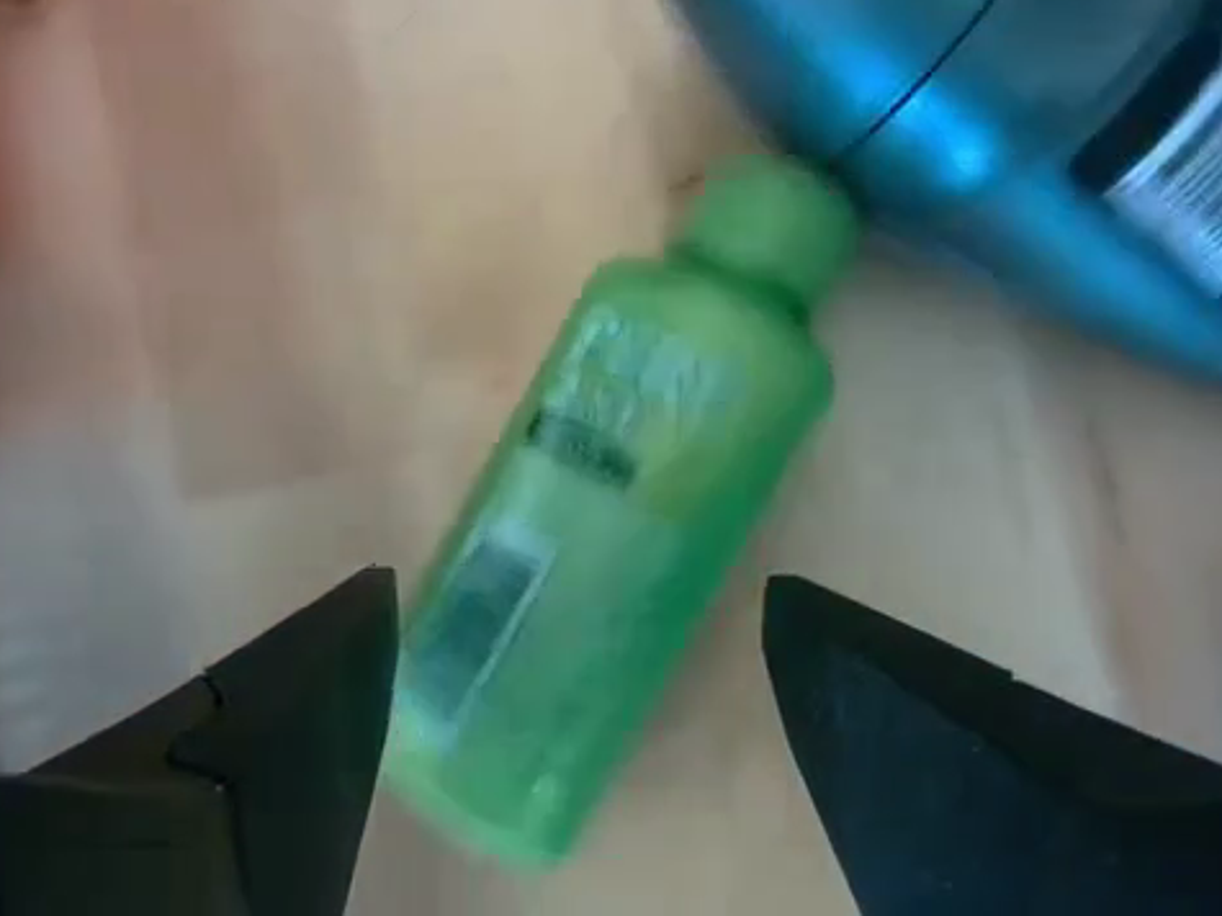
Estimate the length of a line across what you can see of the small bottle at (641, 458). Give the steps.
True size ≈ 11.4 cm
Opposite edges: (435, 820), (806, 170)
Apparent size = sqrt((806 - 435)^2 + (820 - 170)^2) = 748 px
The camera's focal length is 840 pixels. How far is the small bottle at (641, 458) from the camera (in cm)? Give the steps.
Distance from the camera = focal length * true size / apparent size = 840 * 11.4 / 748 = 12.8 cm
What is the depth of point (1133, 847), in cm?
5.2
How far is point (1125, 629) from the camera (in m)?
0.157
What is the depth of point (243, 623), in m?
0.178
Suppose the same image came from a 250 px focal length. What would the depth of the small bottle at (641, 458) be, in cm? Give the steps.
Distance from the camera = focal length * true size / apparent size = 250 * 11.4 / 748 = 3.8 cm
